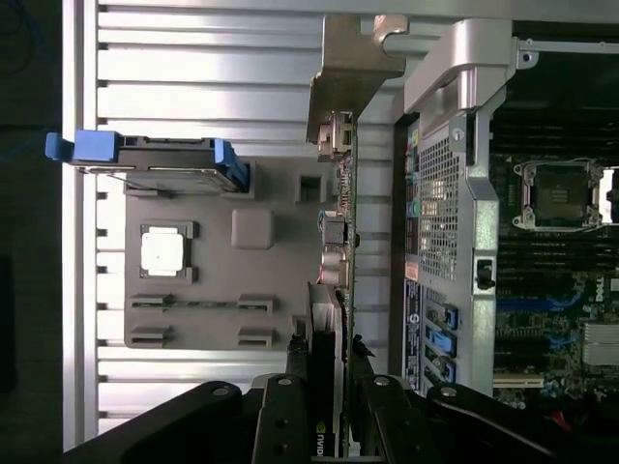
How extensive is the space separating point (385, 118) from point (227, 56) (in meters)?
0.184

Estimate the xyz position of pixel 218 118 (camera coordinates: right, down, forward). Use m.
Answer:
(-0.098, -0.128, 0.412)

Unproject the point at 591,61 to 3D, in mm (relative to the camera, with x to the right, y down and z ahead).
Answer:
(201, -124, 267)

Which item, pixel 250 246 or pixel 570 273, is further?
pixel 570 273

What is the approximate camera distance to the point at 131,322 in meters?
0.405

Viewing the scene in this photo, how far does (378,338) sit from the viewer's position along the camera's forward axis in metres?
0.421

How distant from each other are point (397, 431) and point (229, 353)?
36.2cm

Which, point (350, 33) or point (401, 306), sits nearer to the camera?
point (350, 33)

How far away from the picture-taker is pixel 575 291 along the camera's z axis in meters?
0.407

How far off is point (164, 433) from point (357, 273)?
1.146ft

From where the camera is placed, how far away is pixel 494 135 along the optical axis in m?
0.398

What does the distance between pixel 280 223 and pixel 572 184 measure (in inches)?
12.41

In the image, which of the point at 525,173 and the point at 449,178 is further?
the point at 525,173

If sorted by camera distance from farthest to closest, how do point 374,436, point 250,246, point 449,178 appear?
point 449,178, point 250,246, point 374,436

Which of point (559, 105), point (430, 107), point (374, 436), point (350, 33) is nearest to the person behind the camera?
point (374, 436)

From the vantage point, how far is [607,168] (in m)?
0.395

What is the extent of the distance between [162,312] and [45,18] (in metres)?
1.295

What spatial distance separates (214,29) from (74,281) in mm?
311

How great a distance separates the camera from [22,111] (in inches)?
47.08

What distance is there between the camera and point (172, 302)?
0.398m

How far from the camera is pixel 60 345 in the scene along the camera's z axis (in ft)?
4.015

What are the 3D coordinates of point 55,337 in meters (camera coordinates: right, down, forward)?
(-0.823, 0.330, 1.224)

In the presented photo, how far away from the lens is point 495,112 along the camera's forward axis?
0.398 meters
